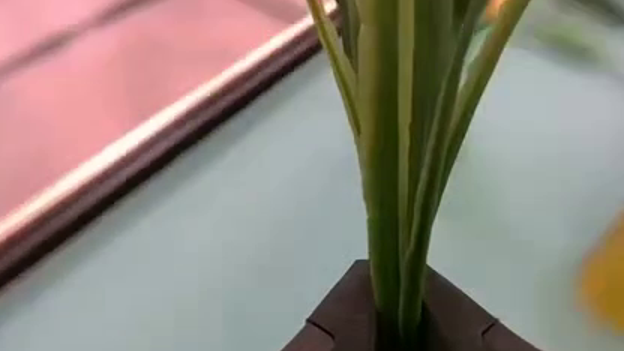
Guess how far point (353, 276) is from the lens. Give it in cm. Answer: 9.4 cm from the camera.
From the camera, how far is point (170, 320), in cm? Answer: About 29.5 cm.
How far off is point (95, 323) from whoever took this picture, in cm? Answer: The camera is 29.2 cm from point (95, 323).
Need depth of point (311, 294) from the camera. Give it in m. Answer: 0.306 m or so.
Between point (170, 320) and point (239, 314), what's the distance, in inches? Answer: Somewhere around 1.6 in.
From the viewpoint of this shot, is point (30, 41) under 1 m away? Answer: No
